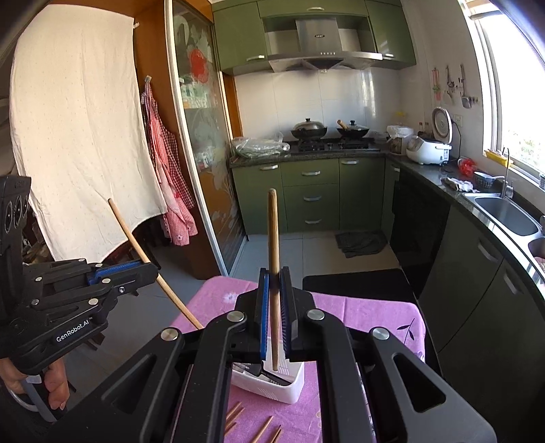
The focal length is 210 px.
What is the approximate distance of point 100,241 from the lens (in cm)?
77.0

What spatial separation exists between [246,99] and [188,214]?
1.377m

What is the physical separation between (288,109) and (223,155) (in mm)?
841

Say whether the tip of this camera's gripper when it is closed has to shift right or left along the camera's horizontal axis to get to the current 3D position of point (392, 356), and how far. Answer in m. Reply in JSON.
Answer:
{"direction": "right", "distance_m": 0.042}

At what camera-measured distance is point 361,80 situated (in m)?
1.586

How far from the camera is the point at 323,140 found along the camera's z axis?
180.3 centimetres

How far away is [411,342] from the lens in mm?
316

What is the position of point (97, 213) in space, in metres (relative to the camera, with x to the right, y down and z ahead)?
(-0.824, -0.052, 0.745)

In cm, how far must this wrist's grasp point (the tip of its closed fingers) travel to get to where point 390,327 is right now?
40.2

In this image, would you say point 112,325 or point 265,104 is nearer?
point 112,325

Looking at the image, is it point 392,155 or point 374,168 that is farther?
point 374,168

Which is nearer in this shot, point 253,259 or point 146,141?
point 146,141

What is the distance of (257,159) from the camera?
163.3 centimetres

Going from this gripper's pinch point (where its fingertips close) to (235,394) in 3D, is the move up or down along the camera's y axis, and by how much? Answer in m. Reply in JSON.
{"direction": "down", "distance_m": 0.285}

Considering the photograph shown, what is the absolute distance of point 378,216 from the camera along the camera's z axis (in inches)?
68.36

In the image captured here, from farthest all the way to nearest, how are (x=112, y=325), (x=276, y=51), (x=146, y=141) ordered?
(x=276, y=51), (x=112, y=325), (x=146, y=141)

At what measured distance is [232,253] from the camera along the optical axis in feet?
5.586

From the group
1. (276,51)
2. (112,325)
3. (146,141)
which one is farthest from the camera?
(276,51)

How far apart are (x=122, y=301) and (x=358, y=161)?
2.373m

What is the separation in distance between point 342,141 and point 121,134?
1712 mm

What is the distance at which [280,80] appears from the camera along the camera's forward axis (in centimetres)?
170.9

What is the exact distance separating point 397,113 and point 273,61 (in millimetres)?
1351

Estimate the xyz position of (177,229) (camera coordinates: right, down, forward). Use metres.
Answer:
(-0.564, 0.030, 1.188)

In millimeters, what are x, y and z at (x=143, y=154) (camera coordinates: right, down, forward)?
(-735, -410, 1009)

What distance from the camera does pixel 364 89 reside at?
1627 millimetres

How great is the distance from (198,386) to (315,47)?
1997mm

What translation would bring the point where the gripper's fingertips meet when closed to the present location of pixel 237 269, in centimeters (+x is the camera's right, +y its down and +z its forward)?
(-27.6, 33.8, 160.0)
